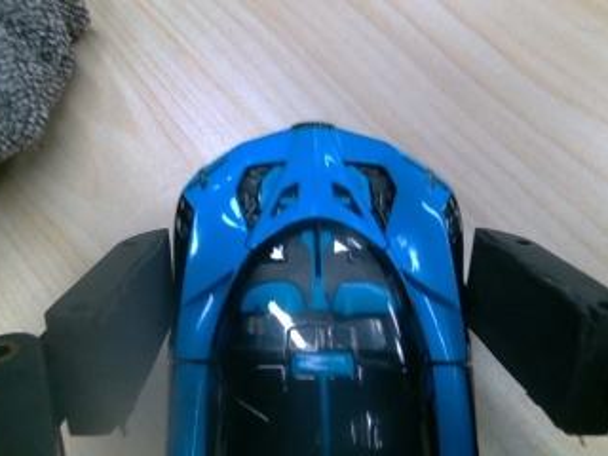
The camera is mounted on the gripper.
What's the camera's distance to the blue toy car near (320, 285)? Reply in plain English.
0.08 metres or so.
Distance of pixel (339, 363) from the lens? Reply in plain English.
It's about 0.07 metres away.
Pixel (439, 122) vs pixel (415, 401), which is nearer the lens? Reply in plain English.
Pixel (415, 401), by the look of it.
